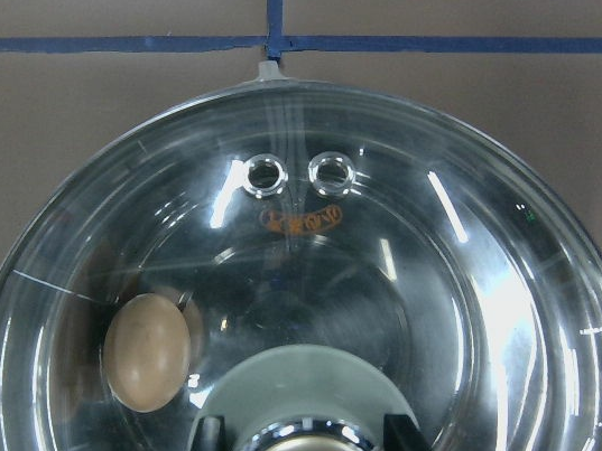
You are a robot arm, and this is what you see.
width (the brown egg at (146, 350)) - 4.1 centimeters
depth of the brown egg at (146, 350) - 25.0 centimeters
